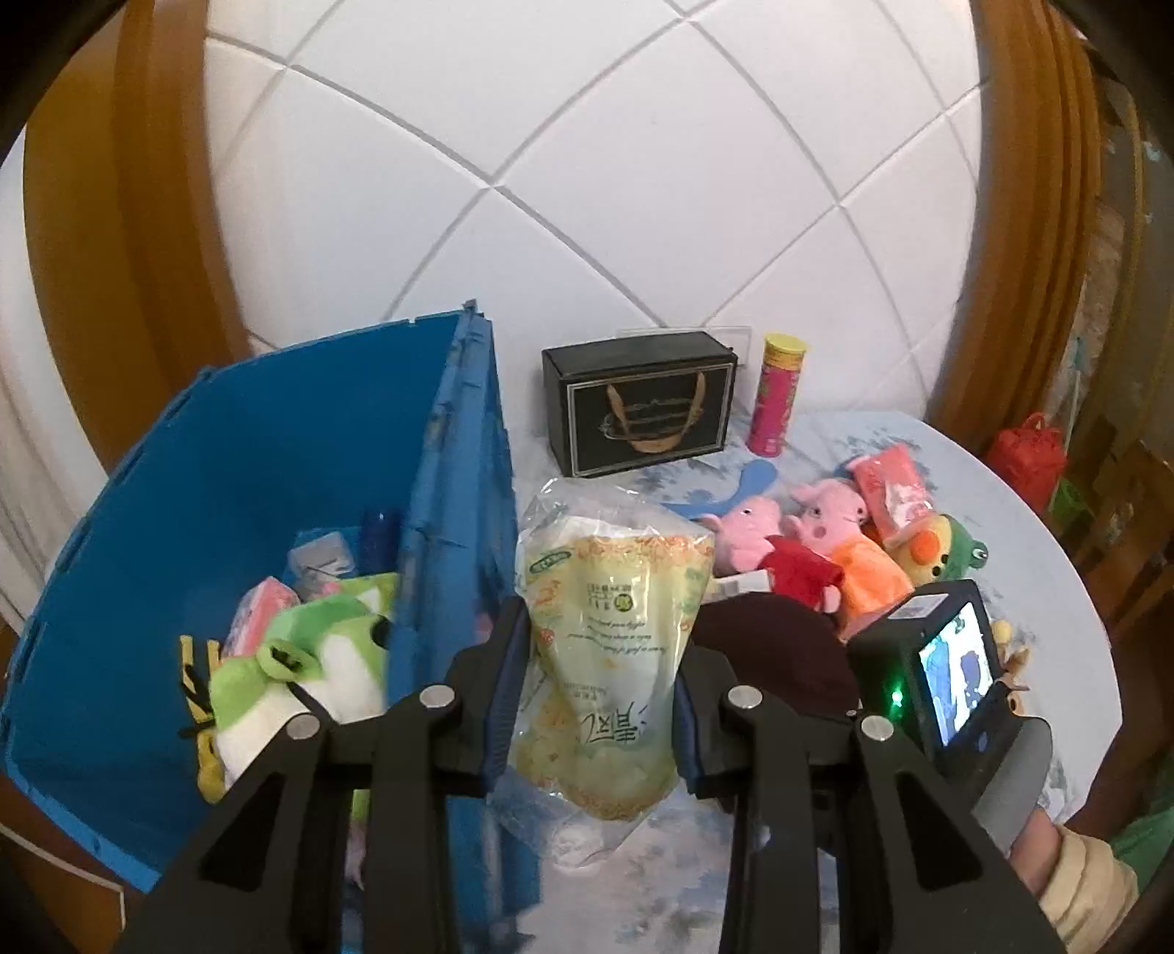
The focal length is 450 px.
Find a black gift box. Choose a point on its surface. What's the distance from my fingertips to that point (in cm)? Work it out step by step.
Where the fingertips would meet: at (584, 613), depth ≈ 13.1 cm
Black gift box: at (646, 398), depth ≈ 63.5 cm
Ahead = object depth - fingertip depth = 63.5 - 13.1 = 50.4 cm
Right of the fingertips ≈ 8.7 cm
Down from the fingertips ≈ -17.5 cm
Distance = √(ahead² + right² + down²) = √(50.4² + 8.7² + (-17.5)²) = 54.1 cm
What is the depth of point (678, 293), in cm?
68.7
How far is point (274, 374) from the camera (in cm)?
46.8
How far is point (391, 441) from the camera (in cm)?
56.1
